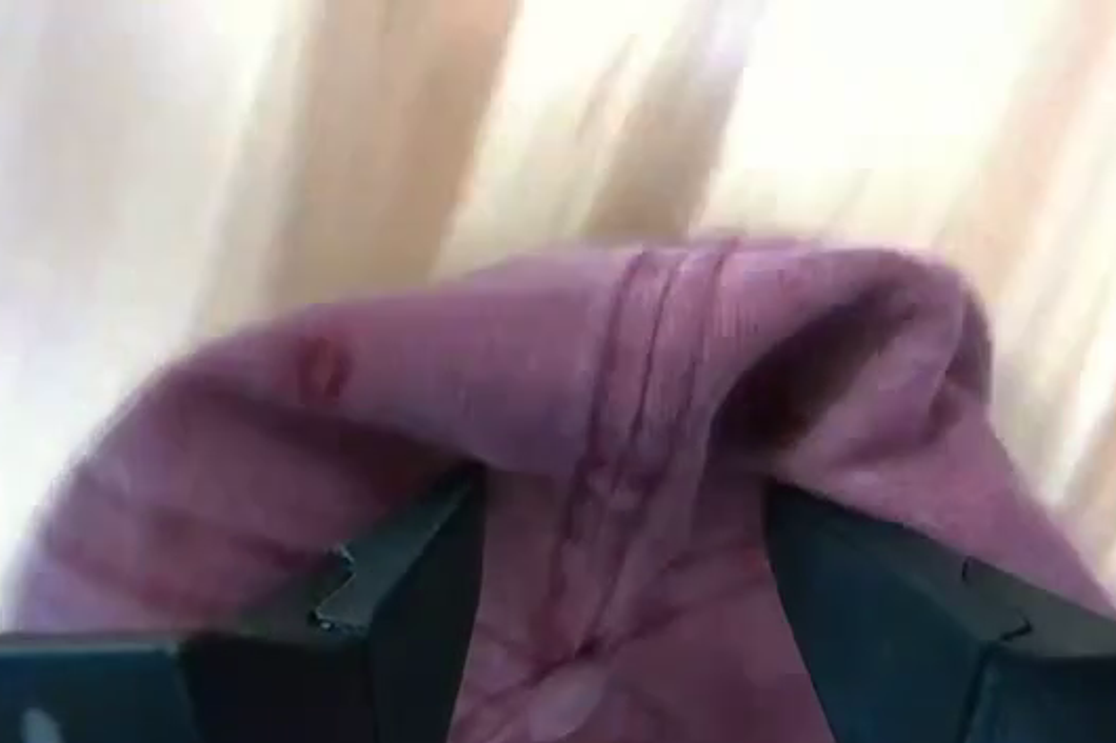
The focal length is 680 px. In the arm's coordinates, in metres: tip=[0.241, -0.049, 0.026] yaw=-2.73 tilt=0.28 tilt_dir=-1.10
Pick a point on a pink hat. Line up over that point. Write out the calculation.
Pink hat: pixel (618, 400)
Spot straight below the gripper: (643, 504)
Error right in the picture ~ -0.004 m
Error up in the picture ~ 0.017 m
Picture right, in the arm's axes = (cos(yaw), sin(yaw)) = (cos(-2.73), sin(-2.73)) = (-0.916, -0.400)
Picture up, in the arm's axes = (-sin(yaw), cos(yaw)) = (0.400, -0.916)
Move = error right * picture right + error up * picture up = -0.004 * (-0.916, -0.400) + 0.017 * (0.400, -0.916) = (0.010, -0.014) m
Target = tip + move = (0.241, -0.049) + (0.010, -0.014) = (0.251, -0.063) m
Length of the move = sqrt(0.010**2 + (-0.014)**2) = 0.017 m
Lined up to begin with (within 0.02 m)? 0.017 < 0.02, so yes
